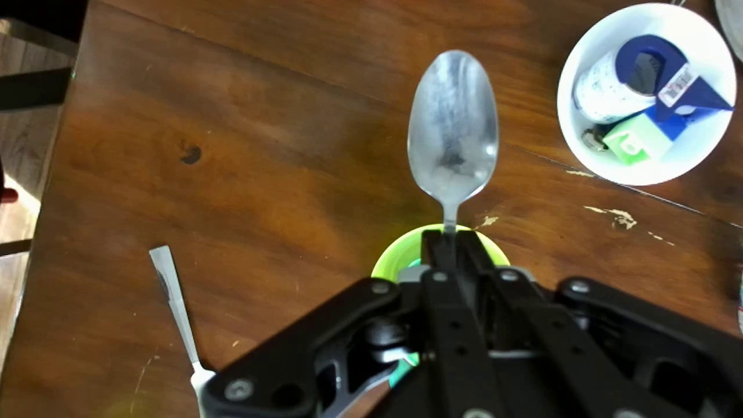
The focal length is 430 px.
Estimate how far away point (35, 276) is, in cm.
39.0
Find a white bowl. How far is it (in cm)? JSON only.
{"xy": [572, 104], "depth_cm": 34.6}
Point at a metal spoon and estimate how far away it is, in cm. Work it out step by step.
Position in the image: (453, 122)
Opposite edges: (407, 141), (498, 141)
Span in the image = 498 − 407 = 91 px
True span ≈ 3.8 cm
Distance from the camera = focal length × true span ÷ span in the image = 430 × 3.8 ÷ 91 = 18.0 cm
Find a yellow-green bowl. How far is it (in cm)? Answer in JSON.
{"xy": [395, 256], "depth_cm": 34.0}
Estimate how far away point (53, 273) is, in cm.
38.9
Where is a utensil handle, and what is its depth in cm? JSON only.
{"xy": [177, 308], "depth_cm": 39.1}
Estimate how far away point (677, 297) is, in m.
0.388
